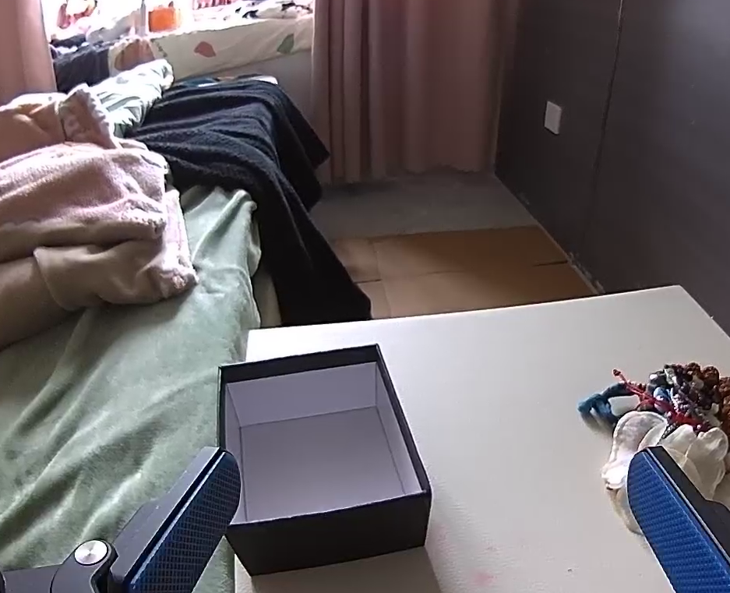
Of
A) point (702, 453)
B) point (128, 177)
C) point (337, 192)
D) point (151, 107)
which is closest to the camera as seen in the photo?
point (702, 453)

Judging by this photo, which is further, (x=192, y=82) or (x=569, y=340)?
(x=192, y=82)

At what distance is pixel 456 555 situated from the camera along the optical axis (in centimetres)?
23.5

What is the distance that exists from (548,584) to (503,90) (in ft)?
5.538

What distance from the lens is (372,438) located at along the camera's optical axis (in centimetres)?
30.4

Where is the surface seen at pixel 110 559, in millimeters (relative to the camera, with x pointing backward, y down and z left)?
(-67, 45, 47)

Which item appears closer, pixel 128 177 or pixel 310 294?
pixel 128 177

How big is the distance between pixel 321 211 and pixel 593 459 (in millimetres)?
1390

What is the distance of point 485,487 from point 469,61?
1.519 meters

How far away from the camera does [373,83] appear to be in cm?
146.6

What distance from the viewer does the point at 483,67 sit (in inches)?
57.72

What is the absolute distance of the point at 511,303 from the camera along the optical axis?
3.744ft

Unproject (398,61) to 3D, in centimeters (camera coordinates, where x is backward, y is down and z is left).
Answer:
(-147.3, -78.6, -9.2)

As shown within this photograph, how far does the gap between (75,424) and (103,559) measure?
316mm

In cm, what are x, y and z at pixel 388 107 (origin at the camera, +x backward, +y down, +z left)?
(-154.9, -64.5, -6.6)

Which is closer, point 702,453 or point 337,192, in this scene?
point 702,453

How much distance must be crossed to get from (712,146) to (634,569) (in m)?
0.807

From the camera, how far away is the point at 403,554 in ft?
0.783

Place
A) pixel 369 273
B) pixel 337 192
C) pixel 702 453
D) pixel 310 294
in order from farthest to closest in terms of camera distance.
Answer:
pixel 337 192 → pixel 369 273 → pixel 310 294 → pixel 702 453

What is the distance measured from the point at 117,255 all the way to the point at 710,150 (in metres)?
0.946

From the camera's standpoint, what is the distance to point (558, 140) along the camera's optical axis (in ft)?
4.169

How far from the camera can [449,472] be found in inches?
11.14

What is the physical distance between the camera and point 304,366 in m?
0.296
